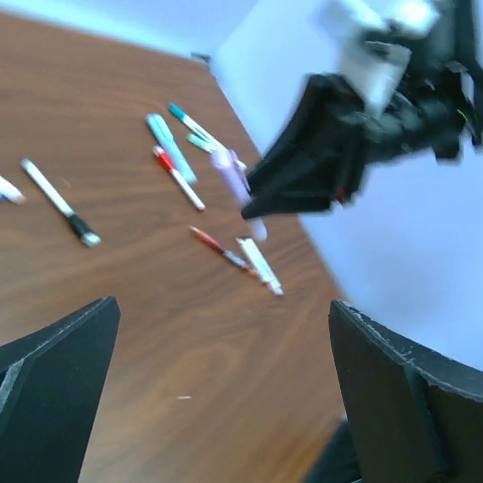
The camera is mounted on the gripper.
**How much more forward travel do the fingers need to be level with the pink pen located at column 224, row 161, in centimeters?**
Approx. 17.6 centimeters.

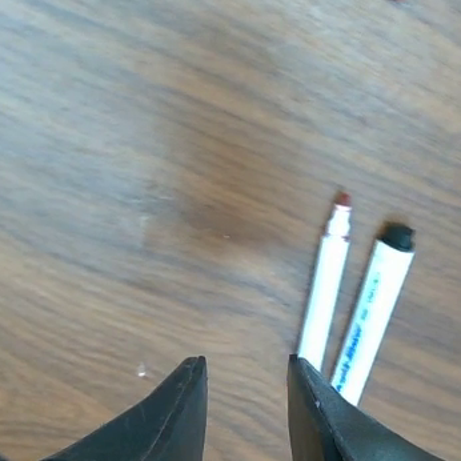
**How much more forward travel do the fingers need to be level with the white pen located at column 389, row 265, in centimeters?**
Approx. 5.0 centimeters.

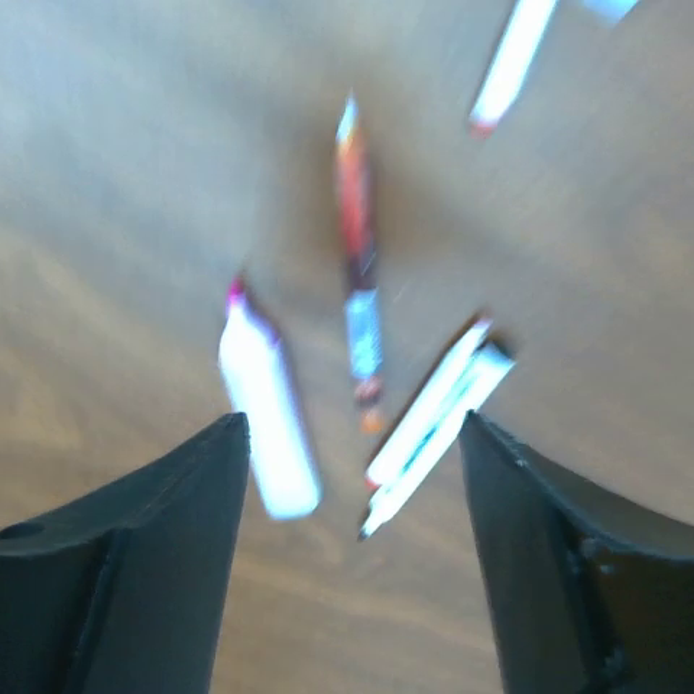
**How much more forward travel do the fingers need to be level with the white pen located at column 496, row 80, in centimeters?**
Approx. 9.8 centimeters.

